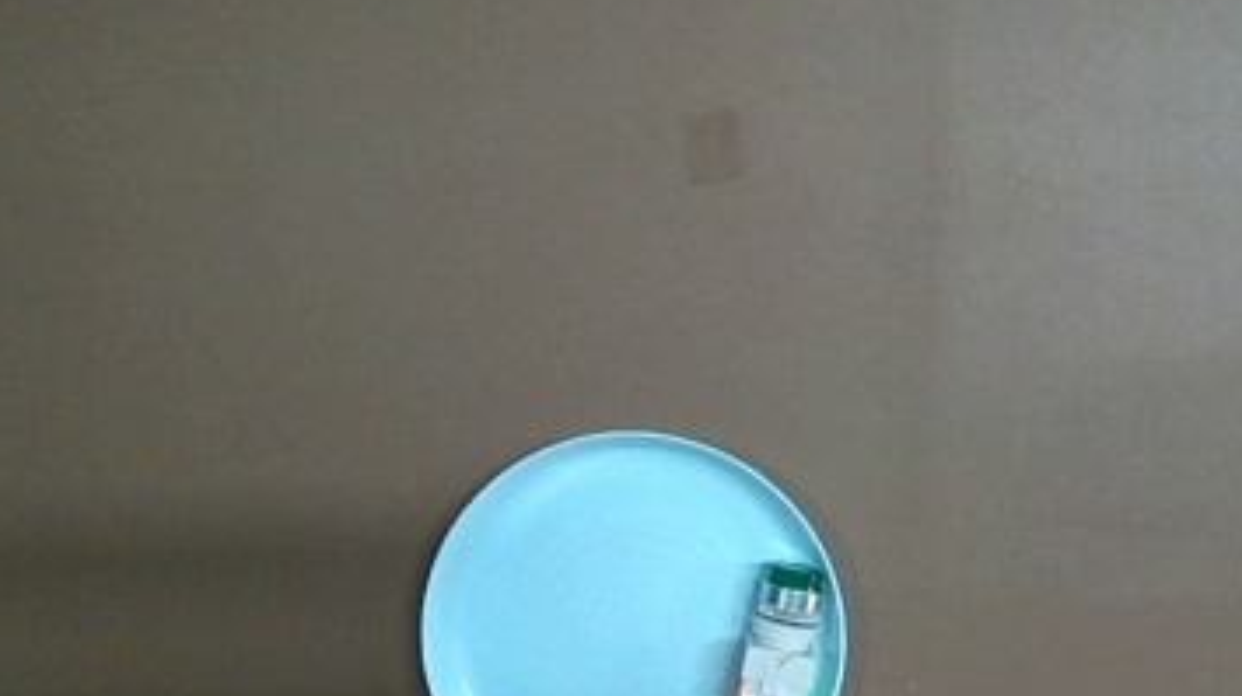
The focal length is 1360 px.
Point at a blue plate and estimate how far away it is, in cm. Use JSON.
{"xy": [593, 575], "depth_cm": 59.9}
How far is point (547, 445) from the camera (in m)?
0.59
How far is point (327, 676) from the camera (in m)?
0.61
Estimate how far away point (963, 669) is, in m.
0.61
